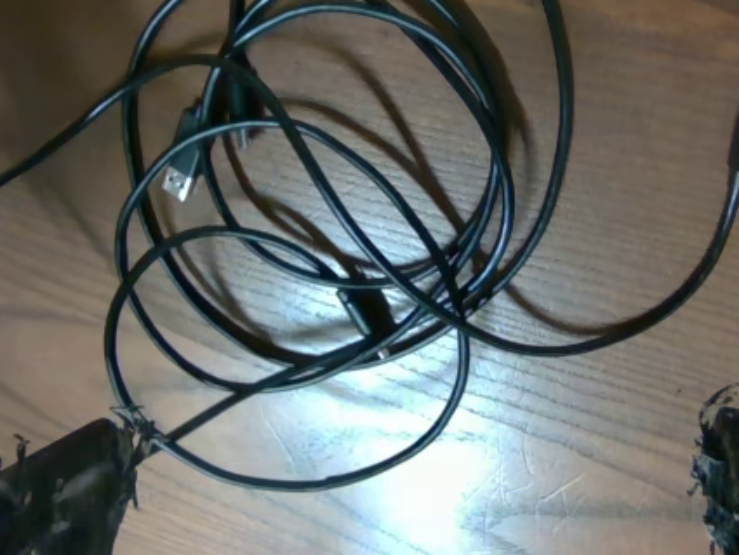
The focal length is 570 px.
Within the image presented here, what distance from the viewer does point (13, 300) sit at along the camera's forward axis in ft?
1.007

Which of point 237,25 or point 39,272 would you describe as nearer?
point 237,25

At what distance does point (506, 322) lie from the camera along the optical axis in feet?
0.781

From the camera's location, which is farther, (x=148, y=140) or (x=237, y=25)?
(x=148, y=140)

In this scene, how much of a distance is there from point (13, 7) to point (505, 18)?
21.4 cm

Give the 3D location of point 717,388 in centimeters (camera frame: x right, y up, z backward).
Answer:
(14.3, -4.6, -22.2)

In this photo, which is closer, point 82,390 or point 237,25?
point 237,25

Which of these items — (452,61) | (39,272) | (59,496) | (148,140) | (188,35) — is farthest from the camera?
(39,272)

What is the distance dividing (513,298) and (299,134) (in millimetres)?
111

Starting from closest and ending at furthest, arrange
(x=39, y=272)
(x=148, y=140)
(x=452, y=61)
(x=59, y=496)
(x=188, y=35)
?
1. (x=59, y=496)
2. (x=452, y=61)
3. (x=188, y=35)
4. (x=148, y=140)
5. (x=39, y=272)

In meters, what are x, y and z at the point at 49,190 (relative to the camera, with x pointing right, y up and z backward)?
(-0.153, 0.042, -0.279)

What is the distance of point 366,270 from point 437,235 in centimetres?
3.6

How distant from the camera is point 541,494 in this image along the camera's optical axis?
10.20 inches

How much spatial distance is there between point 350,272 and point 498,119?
0.297 feet

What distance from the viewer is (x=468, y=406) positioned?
25.5cm

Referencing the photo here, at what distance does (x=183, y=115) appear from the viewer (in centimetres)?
24.2

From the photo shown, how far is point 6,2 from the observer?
0.255 meters

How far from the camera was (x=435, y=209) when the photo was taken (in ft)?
0.759

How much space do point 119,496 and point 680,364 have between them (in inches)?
8.35

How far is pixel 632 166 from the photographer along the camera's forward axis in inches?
8.11

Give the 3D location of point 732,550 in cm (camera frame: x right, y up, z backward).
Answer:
(5.5, -4.2, -8.2)

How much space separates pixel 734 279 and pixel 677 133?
2.41 inches

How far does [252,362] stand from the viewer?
0.279 m
